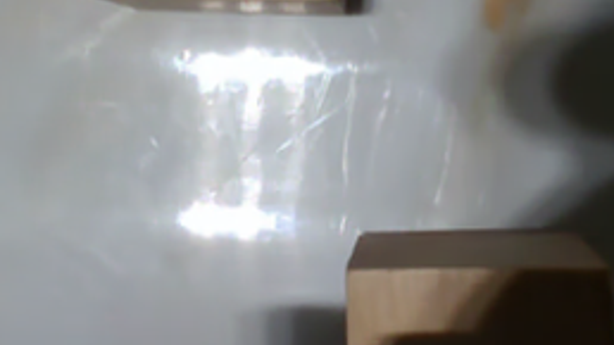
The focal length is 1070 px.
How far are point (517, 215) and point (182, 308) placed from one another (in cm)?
8.2

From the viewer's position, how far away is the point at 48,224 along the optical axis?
25.7cm

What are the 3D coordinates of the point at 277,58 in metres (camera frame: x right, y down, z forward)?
(-0.007, -0.027, 0.250)

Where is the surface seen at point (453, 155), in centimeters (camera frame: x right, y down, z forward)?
(3.4, -0.4, 24.9)

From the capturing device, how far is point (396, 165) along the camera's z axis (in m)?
0.250

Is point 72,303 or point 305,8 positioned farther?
point 72,303

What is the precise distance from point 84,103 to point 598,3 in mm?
121

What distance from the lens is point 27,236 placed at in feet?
0.844

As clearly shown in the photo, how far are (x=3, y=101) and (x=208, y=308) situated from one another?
6.9 cm

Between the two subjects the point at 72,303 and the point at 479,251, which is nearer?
the point at 479,251

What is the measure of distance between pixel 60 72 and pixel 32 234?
0.039 m

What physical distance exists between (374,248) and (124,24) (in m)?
0.085

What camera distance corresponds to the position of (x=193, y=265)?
0.838ft

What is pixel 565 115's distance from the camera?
24.7 cm

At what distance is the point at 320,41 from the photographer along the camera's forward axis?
0.818ft

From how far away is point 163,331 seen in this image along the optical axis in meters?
0.257

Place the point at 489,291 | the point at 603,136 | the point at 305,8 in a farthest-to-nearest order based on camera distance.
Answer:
the point at 603,136
the point at 305,8
the point at 489,291

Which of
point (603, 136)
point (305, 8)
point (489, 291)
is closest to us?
point (489, 291)

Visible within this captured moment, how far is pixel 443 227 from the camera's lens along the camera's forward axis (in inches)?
9.87

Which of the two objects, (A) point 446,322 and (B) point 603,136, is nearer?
(A) point 446,322

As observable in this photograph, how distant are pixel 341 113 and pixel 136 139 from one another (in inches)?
1.92

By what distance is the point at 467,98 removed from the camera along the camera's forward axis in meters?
0.248

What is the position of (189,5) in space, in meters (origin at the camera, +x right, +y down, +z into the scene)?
(-0.025, -0.036, 0.229)
